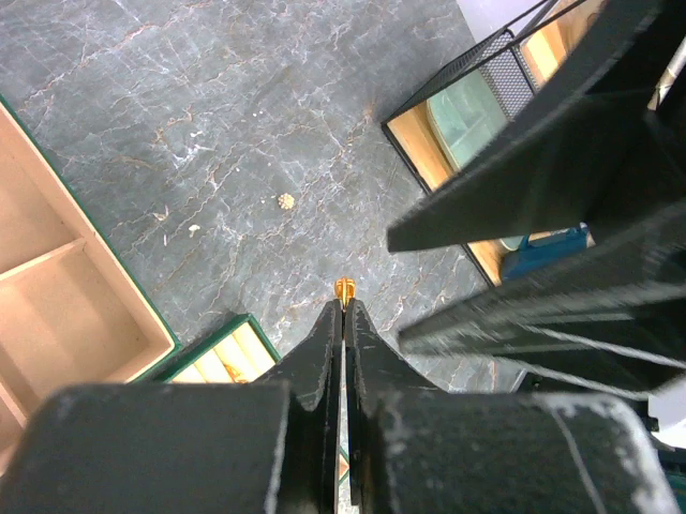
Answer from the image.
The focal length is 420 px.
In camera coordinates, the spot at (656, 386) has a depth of 12.4 cm.
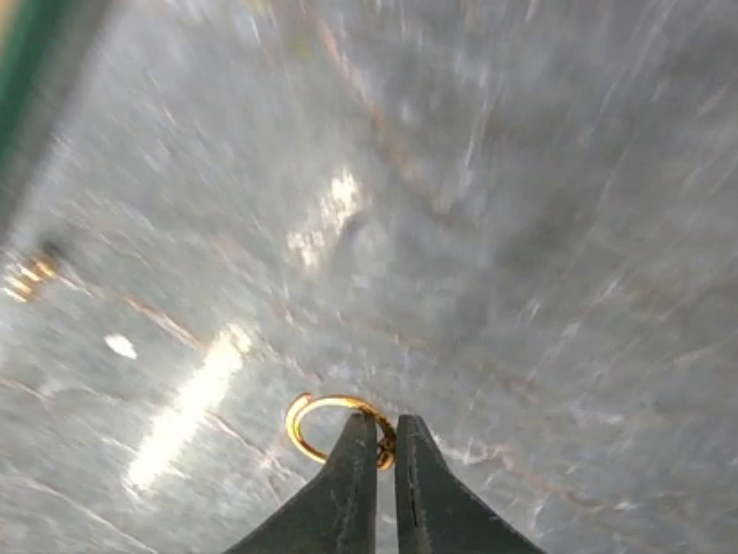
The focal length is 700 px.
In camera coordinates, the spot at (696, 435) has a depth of 19.0 cm.
